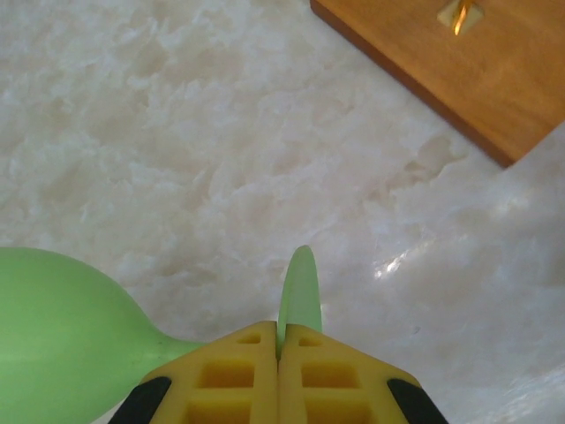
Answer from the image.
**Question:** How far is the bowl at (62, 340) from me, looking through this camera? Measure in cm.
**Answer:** Around 11.1 cm

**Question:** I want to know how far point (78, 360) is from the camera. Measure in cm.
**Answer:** Around 11.2 cm

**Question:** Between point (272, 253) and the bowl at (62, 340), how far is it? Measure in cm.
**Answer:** Around 18.0 cm

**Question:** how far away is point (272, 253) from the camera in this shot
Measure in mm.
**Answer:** Around 278 mm

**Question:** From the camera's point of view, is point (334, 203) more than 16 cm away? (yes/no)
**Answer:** Yes

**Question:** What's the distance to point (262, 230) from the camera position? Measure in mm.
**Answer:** Around 283 mm

